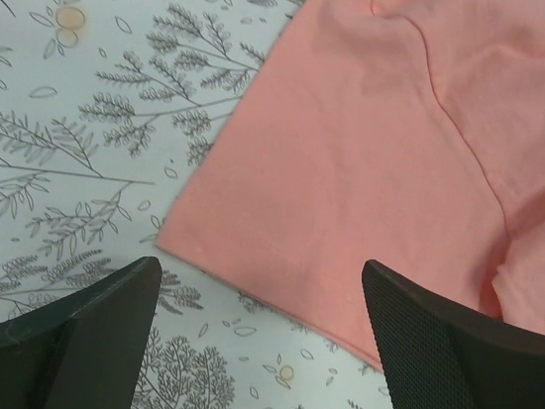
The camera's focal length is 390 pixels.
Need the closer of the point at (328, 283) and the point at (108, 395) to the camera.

the point at (108, 395)

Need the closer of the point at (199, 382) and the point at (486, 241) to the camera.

the point at (199, 382)

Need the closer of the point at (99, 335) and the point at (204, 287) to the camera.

the point at (99, 335)

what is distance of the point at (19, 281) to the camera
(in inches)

6.7 inches

